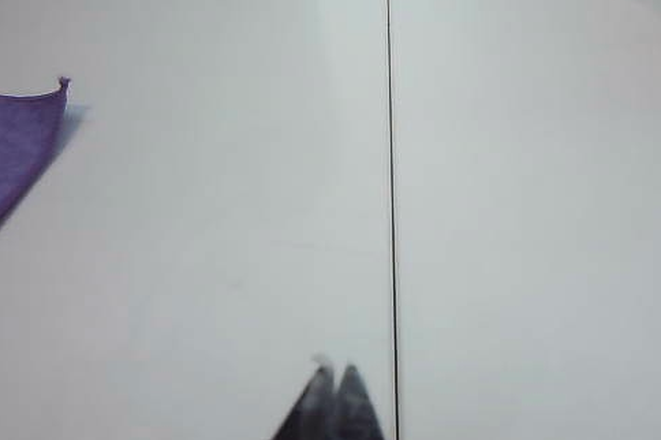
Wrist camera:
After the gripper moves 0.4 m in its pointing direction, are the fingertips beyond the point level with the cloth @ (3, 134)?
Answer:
Yes
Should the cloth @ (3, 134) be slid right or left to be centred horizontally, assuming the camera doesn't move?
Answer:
Right
